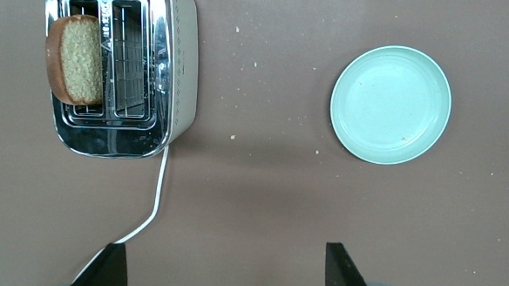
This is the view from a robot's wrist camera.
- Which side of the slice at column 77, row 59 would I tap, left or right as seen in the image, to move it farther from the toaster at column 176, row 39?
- right
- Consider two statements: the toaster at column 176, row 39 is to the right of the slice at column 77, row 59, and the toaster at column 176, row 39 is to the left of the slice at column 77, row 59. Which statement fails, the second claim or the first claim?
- the second claim
